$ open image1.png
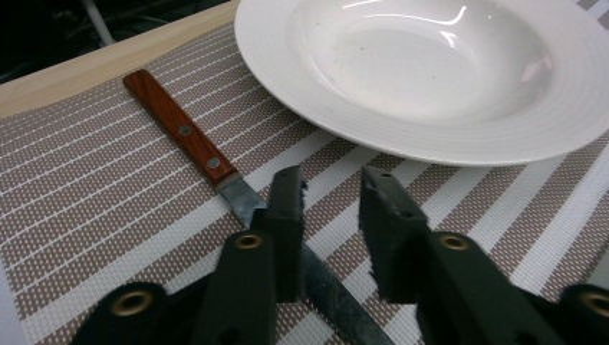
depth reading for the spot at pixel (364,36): 0.212 m.
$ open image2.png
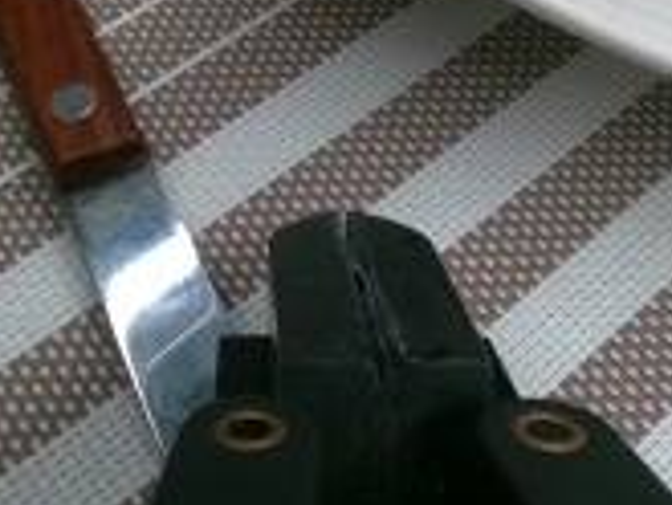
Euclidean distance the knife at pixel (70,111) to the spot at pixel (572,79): 0.074 m.
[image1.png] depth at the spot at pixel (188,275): 0.126 m.
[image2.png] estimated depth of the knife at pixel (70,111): 0.116 m.
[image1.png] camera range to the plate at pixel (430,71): 0.195 m.
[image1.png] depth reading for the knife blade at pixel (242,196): 0.143 m.
